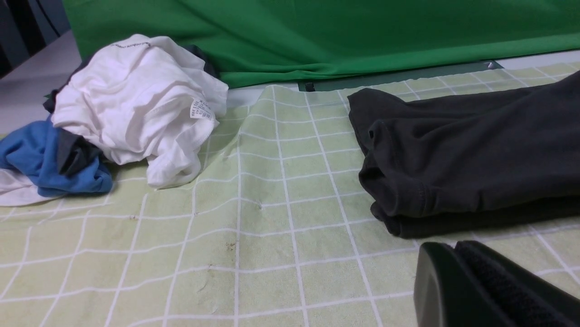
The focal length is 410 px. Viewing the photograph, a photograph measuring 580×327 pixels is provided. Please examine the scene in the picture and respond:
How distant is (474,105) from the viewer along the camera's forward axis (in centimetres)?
49.1

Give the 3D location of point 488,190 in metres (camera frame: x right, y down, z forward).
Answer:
(0.150, 0.016, 0.314)

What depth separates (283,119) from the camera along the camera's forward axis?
1.703 feet

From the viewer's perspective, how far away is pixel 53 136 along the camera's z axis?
0.426 meters

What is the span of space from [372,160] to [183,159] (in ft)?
0.622

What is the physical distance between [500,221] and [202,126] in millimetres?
307

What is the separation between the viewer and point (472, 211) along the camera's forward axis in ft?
1.028

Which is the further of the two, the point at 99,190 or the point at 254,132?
the point at 254,132

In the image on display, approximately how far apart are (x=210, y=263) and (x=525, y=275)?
258 mm

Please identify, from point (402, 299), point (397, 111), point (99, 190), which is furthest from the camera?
point (397, 111)

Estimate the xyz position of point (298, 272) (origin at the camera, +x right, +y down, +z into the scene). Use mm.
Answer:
(5, 79, 313)

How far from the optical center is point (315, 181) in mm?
409

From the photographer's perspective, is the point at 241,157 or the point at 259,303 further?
the point at 241,157

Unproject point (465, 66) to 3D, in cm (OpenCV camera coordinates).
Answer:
(25.9, -15.2, 61.3)

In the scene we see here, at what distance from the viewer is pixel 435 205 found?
311 mm

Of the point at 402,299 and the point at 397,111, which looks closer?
the point at 402,299

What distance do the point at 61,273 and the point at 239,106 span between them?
1.047 feet

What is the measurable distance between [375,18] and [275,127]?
244 mm

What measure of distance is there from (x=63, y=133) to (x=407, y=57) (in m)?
0.479

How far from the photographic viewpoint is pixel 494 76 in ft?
1.890

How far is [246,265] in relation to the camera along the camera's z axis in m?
0.323

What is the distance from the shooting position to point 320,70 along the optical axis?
62.1cm

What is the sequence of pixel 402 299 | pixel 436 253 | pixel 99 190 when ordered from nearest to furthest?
pixel 436 253 < pixel 402 299 < pixel 99 190
